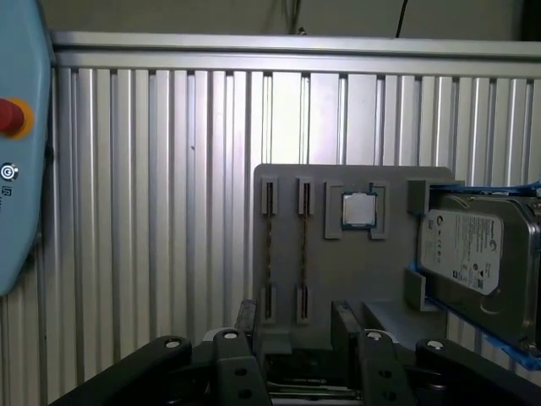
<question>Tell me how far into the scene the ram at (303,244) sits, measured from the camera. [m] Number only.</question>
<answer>0.345</answer>
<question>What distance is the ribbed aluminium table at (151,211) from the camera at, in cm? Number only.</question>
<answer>35.0</answer>
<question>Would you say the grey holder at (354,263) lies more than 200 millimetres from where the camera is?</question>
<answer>yes</answer>
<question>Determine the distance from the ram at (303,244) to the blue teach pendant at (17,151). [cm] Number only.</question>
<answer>28.5</answer>
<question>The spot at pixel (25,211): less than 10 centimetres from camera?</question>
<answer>no</answer>
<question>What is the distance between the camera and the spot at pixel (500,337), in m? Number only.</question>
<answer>0.229</answer>
